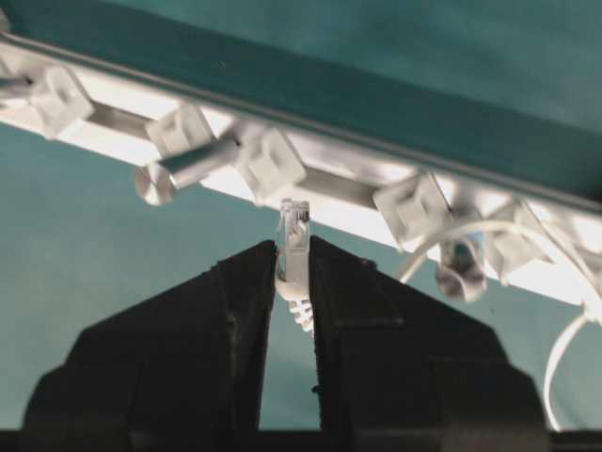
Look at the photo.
Operator: how much behind the surface at (295, 32) is the surface at (316, 379)
Robot: Around 39 millimeters deeper.
Operator: Any pins in view?
Robot: yes
Operator: Distance of the surface at (562, 414) relative to the surface at (54, 333)?
Robot: Around 229 millimeters, point to point.
